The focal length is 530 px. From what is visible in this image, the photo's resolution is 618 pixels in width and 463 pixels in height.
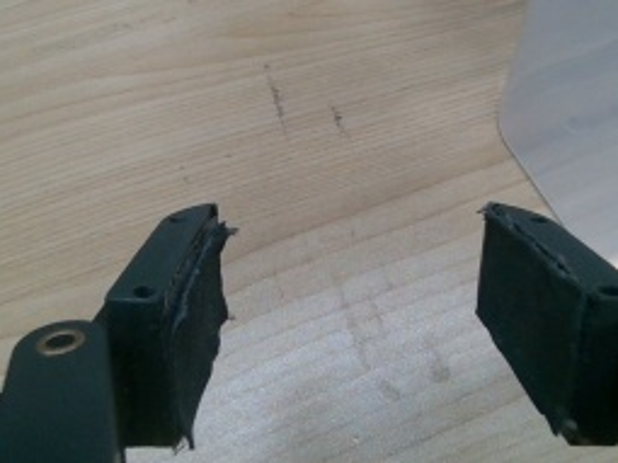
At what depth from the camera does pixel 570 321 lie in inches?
2.94

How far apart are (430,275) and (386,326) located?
0.074 ft

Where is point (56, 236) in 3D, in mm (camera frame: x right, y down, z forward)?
(-95, 2, 196)

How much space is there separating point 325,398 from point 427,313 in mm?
41

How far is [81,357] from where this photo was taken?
64 mm

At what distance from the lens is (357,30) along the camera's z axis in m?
0.23

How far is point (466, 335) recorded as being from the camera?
164mm

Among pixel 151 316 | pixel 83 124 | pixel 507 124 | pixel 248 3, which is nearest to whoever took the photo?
pixel 151 316

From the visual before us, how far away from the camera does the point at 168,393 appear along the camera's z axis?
0.07m

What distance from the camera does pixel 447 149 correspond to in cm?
19.4

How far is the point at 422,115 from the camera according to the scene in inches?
7.96

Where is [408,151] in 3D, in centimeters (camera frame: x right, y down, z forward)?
(3.7, -3.0, 19.6)

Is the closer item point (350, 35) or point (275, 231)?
point (275, 231)

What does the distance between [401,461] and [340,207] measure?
8.4cm

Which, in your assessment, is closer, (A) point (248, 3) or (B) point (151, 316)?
(B) point (151, 316)

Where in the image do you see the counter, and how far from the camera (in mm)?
[151, 105], 219 mm

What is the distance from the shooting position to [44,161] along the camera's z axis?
21.2cm
